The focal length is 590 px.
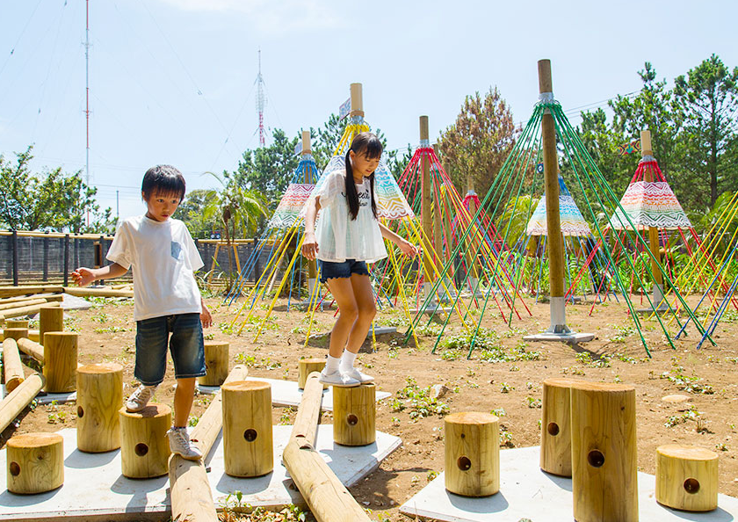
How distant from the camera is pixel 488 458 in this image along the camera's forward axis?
2.51m

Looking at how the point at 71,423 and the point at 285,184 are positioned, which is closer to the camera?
the point at 71,423

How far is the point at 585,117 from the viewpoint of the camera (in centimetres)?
2449

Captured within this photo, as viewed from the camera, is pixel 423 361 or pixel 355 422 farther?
pixel 423 361

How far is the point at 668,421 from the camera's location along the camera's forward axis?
367cm

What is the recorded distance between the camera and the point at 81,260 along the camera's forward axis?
16021 mm

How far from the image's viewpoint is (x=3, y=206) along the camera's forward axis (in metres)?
22.7

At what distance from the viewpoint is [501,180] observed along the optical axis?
23.2 feet

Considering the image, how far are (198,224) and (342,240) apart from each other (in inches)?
1796

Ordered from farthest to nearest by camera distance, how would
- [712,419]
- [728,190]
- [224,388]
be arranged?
[728,190], [712,419], [224,388]

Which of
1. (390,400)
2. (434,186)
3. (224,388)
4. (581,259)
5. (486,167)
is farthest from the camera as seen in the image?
(486,167)

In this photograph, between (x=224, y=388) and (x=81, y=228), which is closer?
(x=224, y=388)

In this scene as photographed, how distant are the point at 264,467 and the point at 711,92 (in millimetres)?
22302

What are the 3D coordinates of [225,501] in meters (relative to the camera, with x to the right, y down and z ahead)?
(-0.61, 1.02, 2.51)

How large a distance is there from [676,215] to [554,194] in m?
4.47

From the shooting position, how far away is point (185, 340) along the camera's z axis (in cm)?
284

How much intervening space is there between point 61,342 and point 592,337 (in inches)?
220

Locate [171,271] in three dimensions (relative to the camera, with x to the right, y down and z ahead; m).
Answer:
(-0.95, 0.05, 2.84)

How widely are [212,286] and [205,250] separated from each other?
1.94 metres

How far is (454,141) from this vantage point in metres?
26.5

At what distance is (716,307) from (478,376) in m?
6.55

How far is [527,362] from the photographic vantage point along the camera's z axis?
5958 mm

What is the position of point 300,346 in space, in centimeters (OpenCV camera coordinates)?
(-84, 104, 719)
